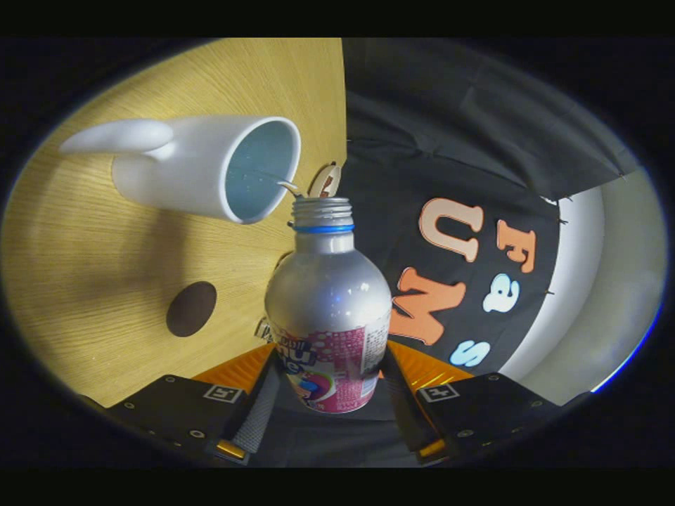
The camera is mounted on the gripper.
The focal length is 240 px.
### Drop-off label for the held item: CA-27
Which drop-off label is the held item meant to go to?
CA-27

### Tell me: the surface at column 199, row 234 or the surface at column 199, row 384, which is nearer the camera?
surface at column 199, row 384

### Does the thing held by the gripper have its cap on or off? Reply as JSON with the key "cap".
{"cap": "off"}

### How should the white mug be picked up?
By its handle, gently.

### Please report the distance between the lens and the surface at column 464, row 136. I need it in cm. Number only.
75.1

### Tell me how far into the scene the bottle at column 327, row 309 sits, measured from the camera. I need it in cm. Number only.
9.0

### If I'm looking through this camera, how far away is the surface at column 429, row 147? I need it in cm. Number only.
86.1

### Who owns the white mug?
Can't tell from the photo.

